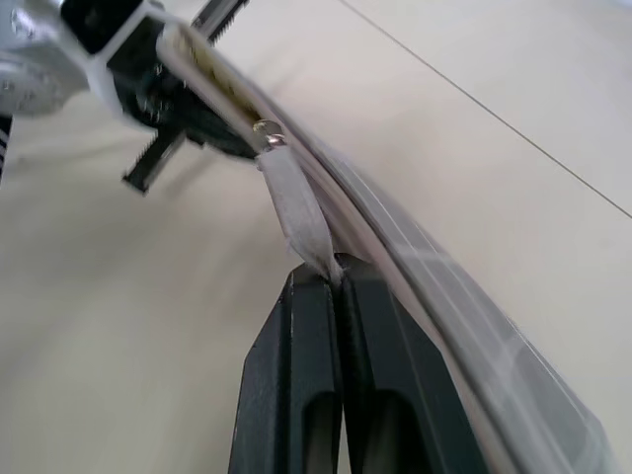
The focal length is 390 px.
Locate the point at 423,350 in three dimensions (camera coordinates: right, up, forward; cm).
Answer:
(1.9, -1.9, 6.5)

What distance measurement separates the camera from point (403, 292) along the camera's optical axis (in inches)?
3.57

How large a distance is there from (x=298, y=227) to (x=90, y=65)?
7.01 inches

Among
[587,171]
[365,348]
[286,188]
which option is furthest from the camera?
[587,171]

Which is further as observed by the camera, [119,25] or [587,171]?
[587,171]

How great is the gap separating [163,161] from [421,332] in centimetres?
18.4

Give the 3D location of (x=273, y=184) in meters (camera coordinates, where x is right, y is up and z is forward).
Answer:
(-0.009, 0.013, 0.094)

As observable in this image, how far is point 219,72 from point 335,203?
5.3 centimetres

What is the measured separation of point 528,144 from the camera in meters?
0.32

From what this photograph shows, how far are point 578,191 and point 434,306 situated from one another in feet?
0.83

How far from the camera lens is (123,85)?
19.6 centimetres

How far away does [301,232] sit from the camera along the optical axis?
83 mm

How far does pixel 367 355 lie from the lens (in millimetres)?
62

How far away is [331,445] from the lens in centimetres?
6.1

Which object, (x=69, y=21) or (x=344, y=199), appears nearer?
(x=344, y=199)

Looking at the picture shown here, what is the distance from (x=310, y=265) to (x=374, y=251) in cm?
2.0

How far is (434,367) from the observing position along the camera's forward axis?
6.3cm

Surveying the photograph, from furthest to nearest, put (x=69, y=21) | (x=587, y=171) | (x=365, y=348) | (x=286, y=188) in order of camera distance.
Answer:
(x=587, y=171) → (x=69, y=21) → (x=286, y=188) → (x=365, y=348)

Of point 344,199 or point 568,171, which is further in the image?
point 568,171

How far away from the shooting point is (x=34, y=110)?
259 millimetres

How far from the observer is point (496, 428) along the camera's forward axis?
0.260 ft

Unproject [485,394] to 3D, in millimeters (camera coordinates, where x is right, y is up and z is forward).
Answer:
(37, -33, 82)
